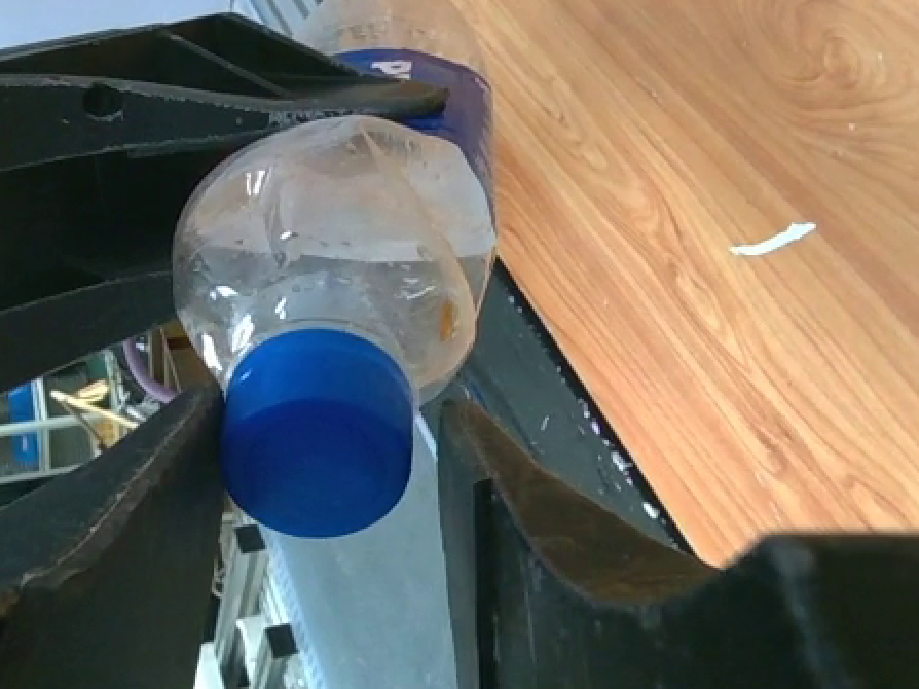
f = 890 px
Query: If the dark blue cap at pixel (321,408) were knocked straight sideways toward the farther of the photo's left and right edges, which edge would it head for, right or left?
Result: right
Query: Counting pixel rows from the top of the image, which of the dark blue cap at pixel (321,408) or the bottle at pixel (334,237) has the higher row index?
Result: the dark blue cap
